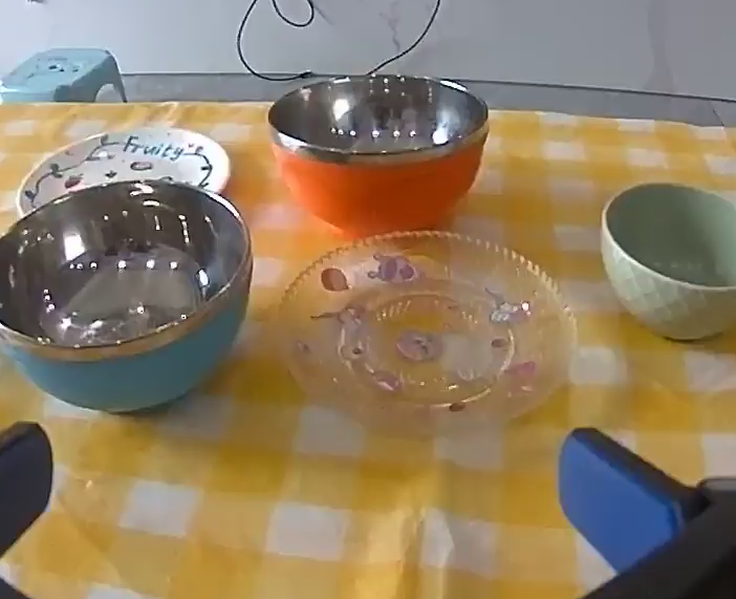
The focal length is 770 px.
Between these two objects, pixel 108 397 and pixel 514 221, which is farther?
pixel 514 221

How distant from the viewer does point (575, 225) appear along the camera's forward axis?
0.48 meters

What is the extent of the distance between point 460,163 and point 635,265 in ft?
0.36

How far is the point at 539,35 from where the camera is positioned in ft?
5.02

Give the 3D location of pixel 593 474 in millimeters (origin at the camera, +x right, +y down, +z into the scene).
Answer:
(34, 26, 113)

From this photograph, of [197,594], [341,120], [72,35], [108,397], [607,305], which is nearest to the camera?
[197,594]

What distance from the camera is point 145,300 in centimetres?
36.3

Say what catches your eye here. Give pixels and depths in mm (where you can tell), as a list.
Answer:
- green bowl (689, 258): 417 mm
- clear glass plate (430, 326)
- orange steel-lined bowl (377, 153)
- blue steel-lined bowl (115, 311): 360 mm

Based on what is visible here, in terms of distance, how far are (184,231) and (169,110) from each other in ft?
0.91

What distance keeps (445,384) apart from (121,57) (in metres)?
1.51

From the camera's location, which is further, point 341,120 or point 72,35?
point 72,35

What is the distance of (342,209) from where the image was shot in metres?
0.43

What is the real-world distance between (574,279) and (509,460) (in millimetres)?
139

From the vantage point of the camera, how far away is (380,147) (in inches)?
18.71

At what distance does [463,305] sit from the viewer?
0.42 metres

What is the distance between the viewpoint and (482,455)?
0.34 metres

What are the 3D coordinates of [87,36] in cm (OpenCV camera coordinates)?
(-62.6, -58.9, 161.8)

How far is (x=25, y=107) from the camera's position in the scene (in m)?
0.63
